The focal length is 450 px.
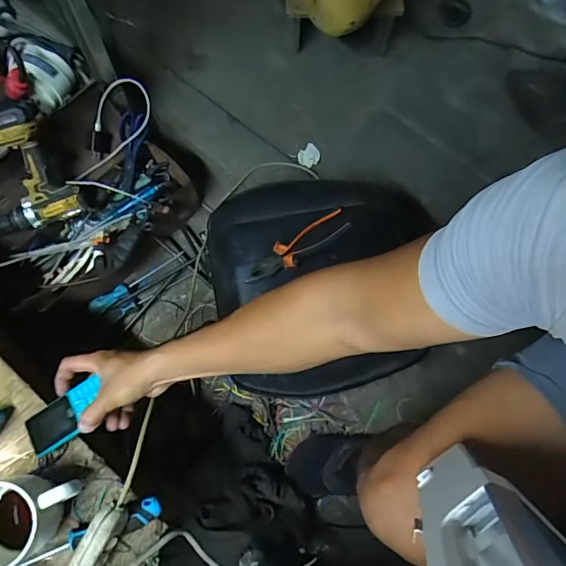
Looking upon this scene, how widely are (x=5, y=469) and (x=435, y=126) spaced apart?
115.8 centimetres

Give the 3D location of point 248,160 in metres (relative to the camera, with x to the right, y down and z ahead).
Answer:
(-0.087, -0.304, 1.122)

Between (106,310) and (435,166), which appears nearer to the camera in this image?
(106,310)

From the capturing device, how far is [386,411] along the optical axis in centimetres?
94.6

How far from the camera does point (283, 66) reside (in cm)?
120.2

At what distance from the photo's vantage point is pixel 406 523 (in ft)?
1.342

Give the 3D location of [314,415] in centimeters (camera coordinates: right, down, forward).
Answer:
(6.6, 27.5, 93.5)

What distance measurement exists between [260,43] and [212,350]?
1.030 meters

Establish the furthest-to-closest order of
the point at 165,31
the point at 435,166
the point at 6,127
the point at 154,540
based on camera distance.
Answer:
1. the point at 165,31
2. the point at 435,166
3. the point at 6,127
4. the point at 154,540

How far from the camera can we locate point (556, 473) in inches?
15.84

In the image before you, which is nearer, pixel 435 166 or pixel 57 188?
pixel 57 188

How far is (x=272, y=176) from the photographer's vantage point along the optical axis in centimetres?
108.4

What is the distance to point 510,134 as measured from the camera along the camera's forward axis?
1167 millimetres

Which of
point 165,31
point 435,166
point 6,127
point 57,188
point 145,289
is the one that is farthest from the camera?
point 165,31

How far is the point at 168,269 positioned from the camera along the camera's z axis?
97.5 centimetres

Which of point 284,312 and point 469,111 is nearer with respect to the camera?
point 284,312

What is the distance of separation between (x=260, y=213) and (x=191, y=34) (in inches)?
32.02

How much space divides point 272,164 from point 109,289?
0.471 m

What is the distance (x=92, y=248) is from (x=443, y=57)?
41.15 inches

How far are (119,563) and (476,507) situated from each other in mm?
466

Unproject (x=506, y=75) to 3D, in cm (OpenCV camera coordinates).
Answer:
(60.3, -56.1, 121.9)

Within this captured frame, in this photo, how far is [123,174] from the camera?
943 millimetres

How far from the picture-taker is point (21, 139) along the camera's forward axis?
79.3 centimetres
